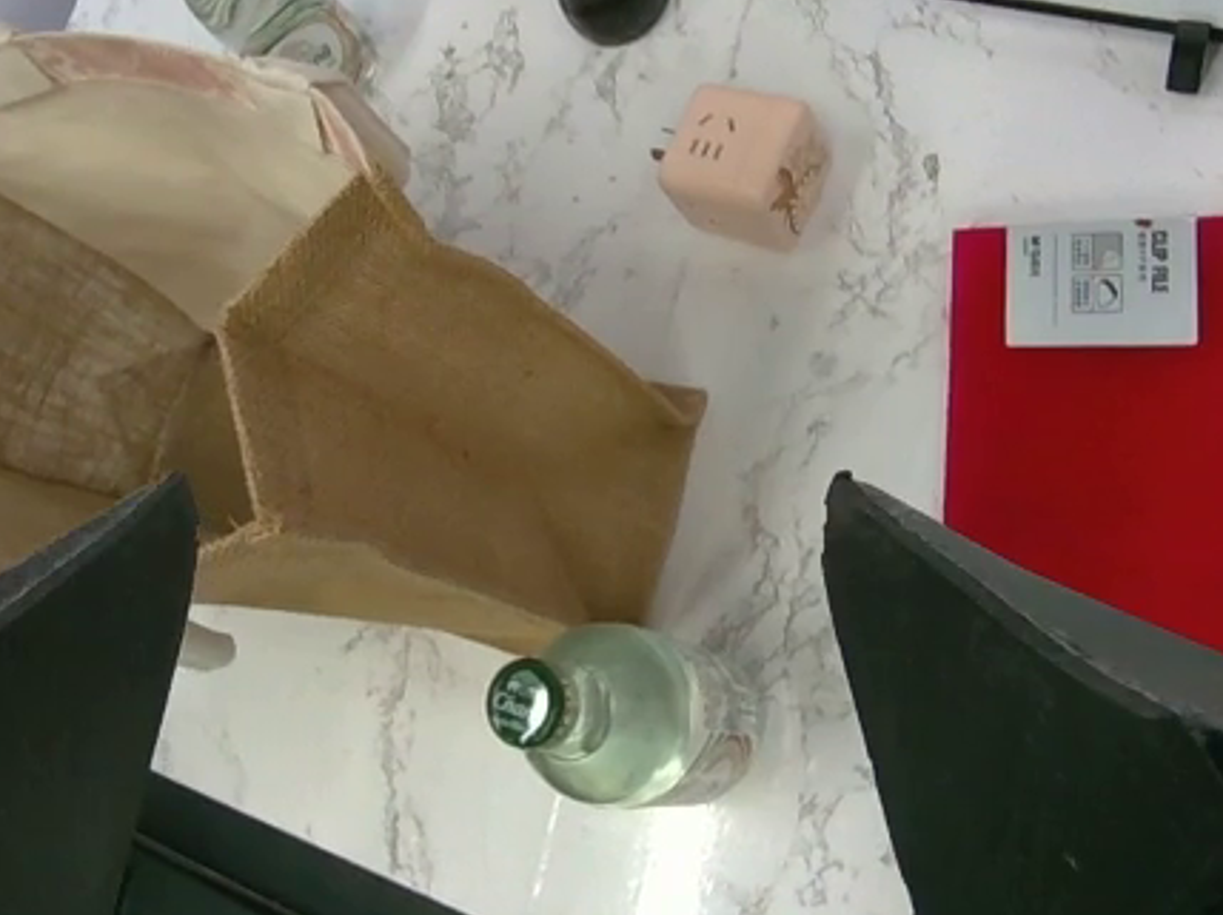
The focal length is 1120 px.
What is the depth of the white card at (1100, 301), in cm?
47.3
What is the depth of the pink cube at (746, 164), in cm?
53.8
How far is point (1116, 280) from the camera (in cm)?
45.2
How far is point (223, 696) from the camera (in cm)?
60.9
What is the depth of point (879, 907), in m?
0.43
